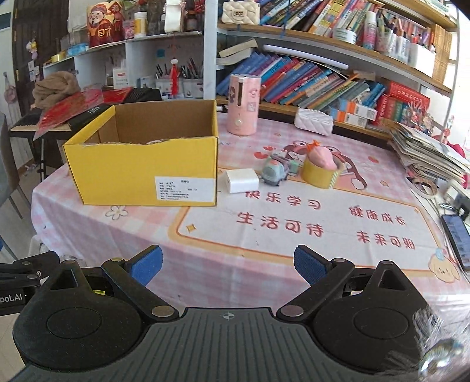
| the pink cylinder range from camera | 52.3 cm |
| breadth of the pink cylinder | 8.2 cm |
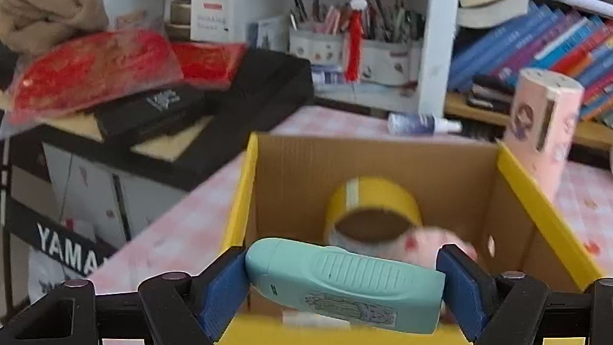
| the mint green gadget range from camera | 12.3 cm |
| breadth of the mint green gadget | 2.0 cm |
